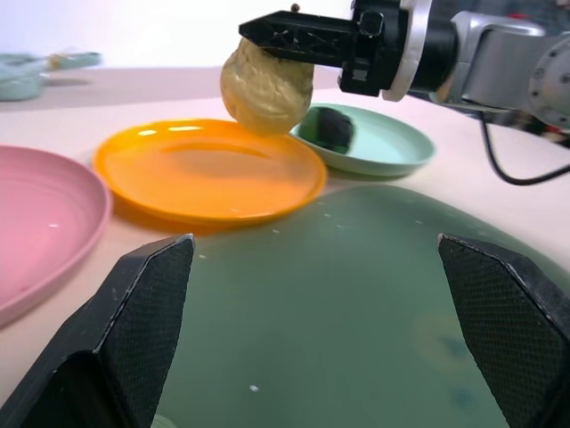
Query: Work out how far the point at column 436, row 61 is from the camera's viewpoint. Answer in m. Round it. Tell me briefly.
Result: Approximately 0.23 metres.
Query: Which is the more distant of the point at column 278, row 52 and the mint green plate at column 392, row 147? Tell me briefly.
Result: Looks like the mint green plate at column 392, row 147.
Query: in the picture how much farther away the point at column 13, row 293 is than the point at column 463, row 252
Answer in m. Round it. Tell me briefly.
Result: Around 0.09 metres, I think.
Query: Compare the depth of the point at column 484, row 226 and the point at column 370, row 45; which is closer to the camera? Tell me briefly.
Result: Should be the point at column 370, row 45.
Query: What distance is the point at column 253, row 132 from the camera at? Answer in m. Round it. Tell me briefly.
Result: Estimated at 0.28 metres.
